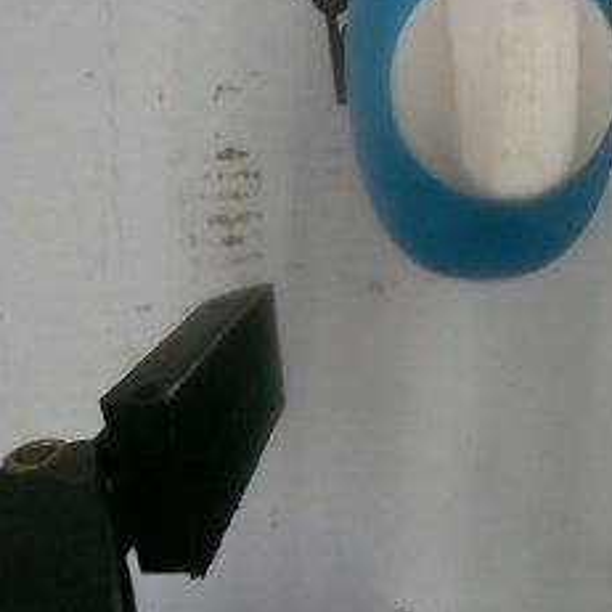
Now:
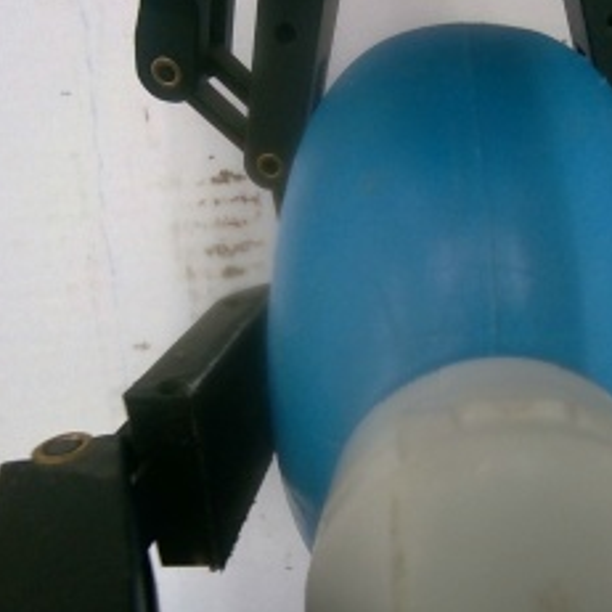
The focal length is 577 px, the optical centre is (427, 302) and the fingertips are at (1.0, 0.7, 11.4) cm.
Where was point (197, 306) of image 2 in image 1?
[198, 271]
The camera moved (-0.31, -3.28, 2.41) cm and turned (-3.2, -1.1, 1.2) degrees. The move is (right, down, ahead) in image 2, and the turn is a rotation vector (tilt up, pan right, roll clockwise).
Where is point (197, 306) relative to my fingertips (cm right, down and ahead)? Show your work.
Same point in image 1: (198, 271)
Lens distortion: small
Corrected for the turn = (198, 271) rotated by (3.2, 1.1, -1.2) degrees = (209, 244)
Shift in y = 244 − 306 = -62 px
Pixels from centre = 244 − 302 = -58 px
Depth = (focal length × move down − pixels from centre × move ahead) ÷ shift = (577 × (-3.28) − (-58) × 2.41) ÷ (-62) = (-1892.56 − (-139.78)) ÷ (-62) = -1752.78 ÷ (-62) = 28.3 cm
Right of the camera = (x − centre x) × depth ÷ focal length = (197 − 427) × 28.3 ÷ 577 = -11.3 cm
Down from the camera = (y − centre y) × depth ÷ focal length = (306 − 302) × 28.3 ÷ 577 = 0.2 cm
Offset = (right, down, depth) − fingertips = (-11.3, 0.2, 28.3) − (1.0, 0.7, 11.4) = (-12.3, -0.5, 16.9) cm
Between the fingers? no
